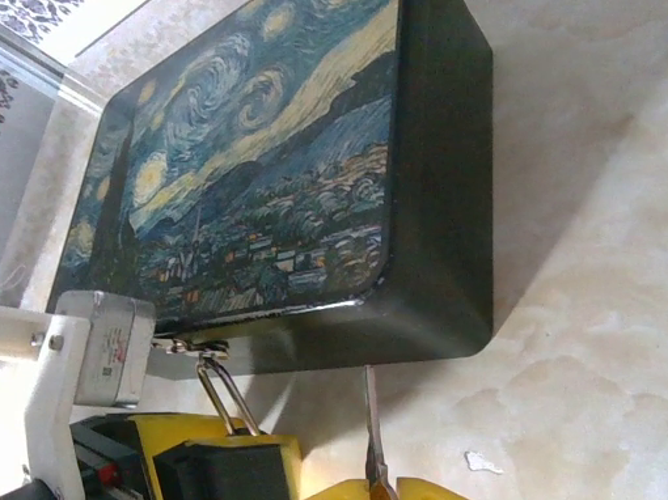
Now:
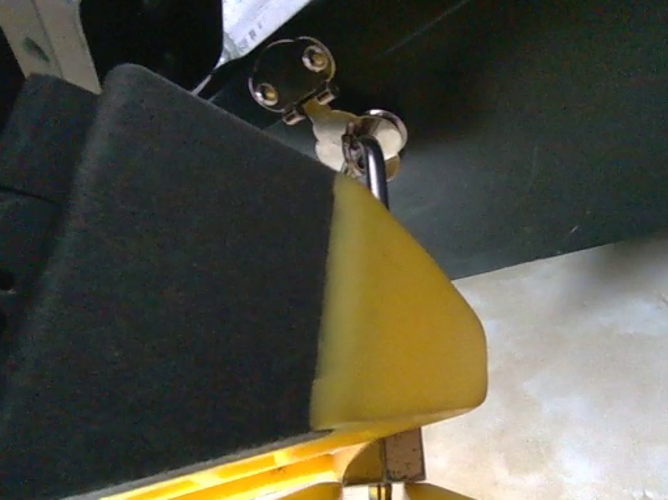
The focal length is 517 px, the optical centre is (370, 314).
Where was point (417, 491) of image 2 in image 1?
on the gripper
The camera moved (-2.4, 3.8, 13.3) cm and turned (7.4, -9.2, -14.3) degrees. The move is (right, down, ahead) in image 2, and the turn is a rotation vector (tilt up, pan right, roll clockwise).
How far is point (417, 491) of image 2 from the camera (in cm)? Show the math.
Same point in image 1: it moves with the camera, so can't triangulate
Depth by eye ≈ 8.5 cm
